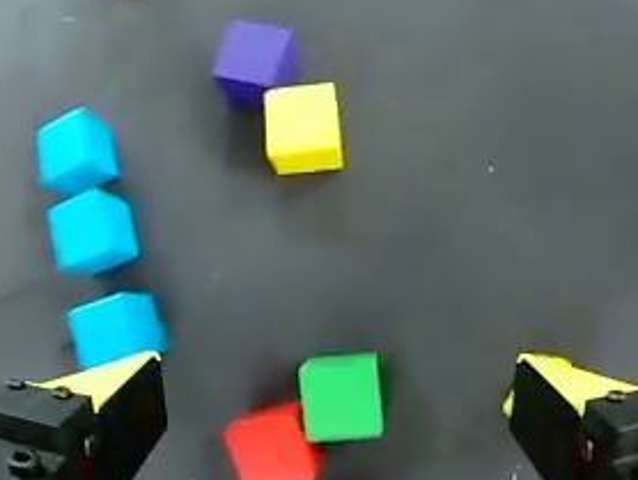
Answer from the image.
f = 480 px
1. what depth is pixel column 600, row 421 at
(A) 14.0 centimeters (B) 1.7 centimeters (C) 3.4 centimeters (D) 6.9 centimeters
D
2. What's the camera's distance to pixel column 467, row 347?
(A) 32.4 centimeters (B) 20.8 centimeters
B
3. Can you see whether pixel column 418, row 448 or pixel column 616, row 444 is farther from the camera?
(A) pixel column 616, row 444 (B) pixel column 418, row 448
B
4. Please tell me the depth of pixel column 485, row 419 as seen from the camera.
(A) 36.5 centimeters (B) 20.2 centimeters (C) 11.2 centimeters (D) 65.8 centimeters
B
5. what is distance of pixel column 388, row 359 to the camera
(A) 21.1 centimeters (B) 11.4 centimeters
A
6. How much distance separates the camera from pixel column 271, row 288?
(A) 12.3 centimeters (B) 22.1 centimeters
B
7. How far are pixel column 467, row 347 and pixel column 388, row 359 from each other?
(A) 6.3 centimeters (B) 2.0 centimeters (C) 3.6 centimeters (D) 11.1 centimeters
C
